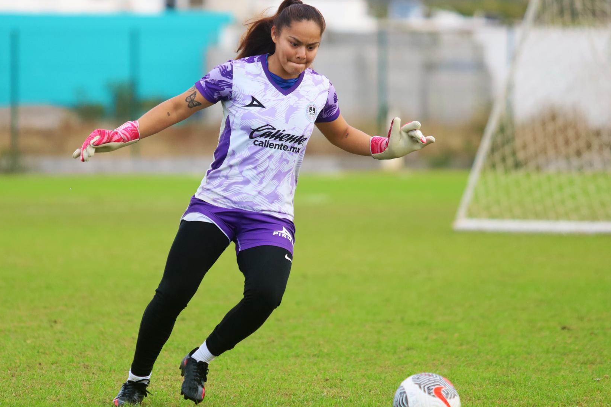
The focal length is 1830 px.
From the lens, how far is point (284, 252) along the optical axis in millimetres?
9124

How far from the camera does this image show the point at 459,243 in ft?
73.9

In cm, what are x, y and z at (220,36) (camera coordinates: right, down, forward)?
(-308, -607, 6662)

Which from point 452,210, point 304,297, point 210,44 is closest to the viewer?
point 304,297

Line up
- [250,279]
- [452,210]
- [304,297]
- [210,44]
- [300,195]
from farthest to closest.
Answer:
1. [210,44]
2. [300,195]
3. [452,210]
4. [304,297]
5. [250,279]

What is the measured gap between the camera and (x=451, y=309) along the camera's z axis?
14.4 m

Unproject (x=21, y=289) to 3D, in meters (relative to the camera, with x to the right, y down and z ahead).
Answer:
(-2.48, 0.75, 16.00)

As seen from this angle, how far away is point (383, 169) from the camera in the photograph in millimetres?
53183

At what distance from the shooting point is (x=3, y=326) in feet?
42.0

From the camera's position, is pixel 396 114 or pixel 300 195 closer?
pixel 300 195

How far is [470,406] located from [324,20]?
2058 mm

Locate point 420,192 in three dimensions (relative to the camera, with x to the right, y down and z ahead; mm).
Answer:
(2393, -221, 38177)

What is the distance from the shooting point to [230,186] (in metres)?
9.14

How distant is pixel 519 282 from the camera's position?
666 inches

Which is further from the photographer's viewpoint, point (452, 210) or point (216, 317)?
point (452, 210)

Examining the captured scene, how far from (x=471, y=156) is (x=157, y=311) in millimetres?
45817

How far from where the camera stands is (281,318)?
44.8 feet

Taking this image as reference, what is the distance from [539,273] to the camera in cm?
1786

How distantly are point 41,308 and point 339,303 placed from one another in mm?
2432

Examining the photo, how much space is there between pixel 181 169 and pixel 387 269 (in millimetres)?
33748

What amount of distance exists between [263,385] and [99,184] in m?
33.4

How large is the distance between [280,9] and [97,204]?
953 inches
